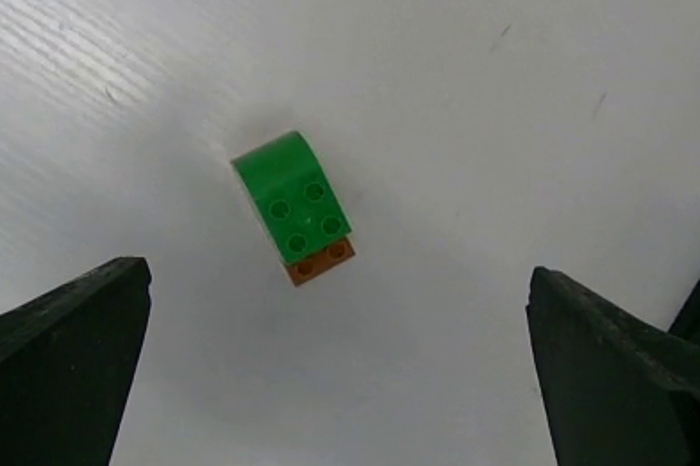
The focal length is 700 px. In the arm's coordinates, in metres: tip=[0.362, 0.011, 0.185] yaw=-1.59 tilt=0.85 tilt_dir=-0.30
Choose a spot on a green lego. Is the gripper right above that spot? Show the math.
Green lego: at (293, 195)
Going straight down, the gripper lands at: (235, 209)
Gap right in the image: about 0.021 m
Gap up in the image: about 0.008 m
Image right, in the arm's axes = (cos(yaw), sin(yaw)) = (cos(-1.59), sin(-1.59)) = (-0.019, -1.000)
Image up, in the arm's axes = (-sin(yaw), cos(yaw)) = (1.000, -0.019)
Move = gap right * image right + gap up * image up = 0.021 * (-0.019, -1.000) + 0.008 * (1.000, -0.019) = (0.008, -0.021) m
Target = tip + move = (0.362, 0.011) + (0.008, -0.021) = (0.370, -0.010) m
Length of the move = sqrt(0.008^2 + (-0.021)^2) = 0.022 m
Lined up (within 0.02 m)? 0.022 >= 0.02, so no
